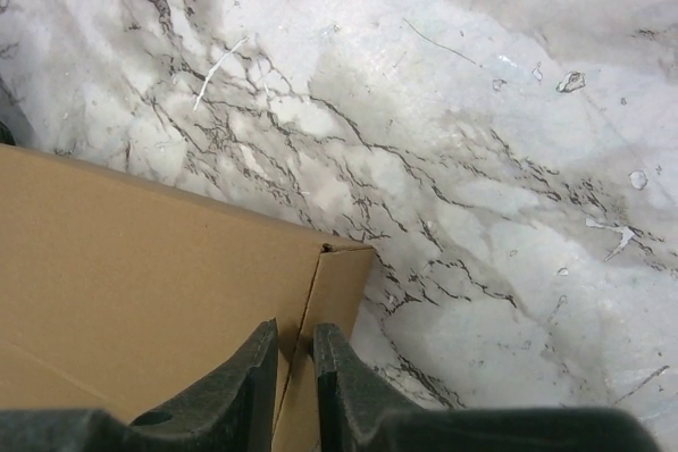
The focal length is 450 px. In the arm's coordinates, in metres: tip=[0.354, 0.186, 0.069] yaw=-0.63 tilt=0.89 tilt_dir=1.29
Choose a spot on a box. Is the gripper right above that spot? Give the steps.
Box: pixel (122, 284)
Where the gripper would land: (299, 328)
Gap right in the picture ≈ -0.080 m
Gap up in the picture ≈ 0.012 m
Picture right, in the arm's axes = (cos(yaw), sin(yaw)) = (cos(-0.63), sin(-0.63)) = (0.808, -0.589)
Picture up, in the arm's axes = (-sin(yaw), cos(yaw)) = (0.589, 0.808)
Move = gap right × picture right + gap up × picture up = -0.080 × (0.808, -0.589) + 0.012 × (0.589, 0.808) = (-0.058, 0.057) m
New position = tip + move = (0.354, 0.186) + (-0.058, 0.057) = (0.296, 0.243) m
Distance to move = √((-0.058)² + 0.057²) = 0.081 m
Lined up (within 0.02 m)? 0.081 ≥ 0.02, so no
